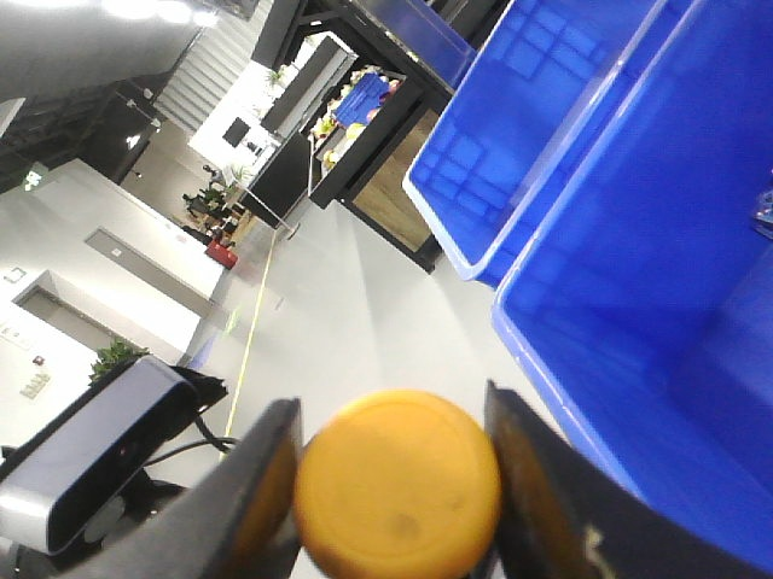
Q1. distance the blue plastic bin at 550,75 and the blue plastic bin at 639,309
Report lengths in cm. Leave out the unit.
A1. 46.2

